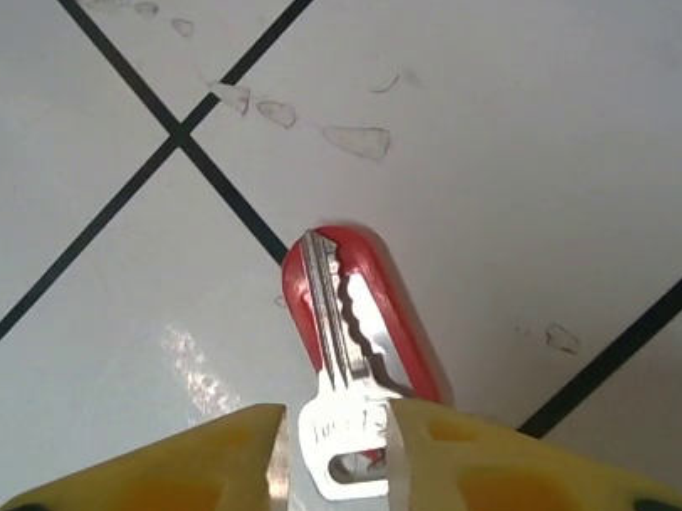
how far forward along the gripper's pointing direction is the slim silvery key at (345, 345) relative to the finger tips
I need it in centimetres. 3.7
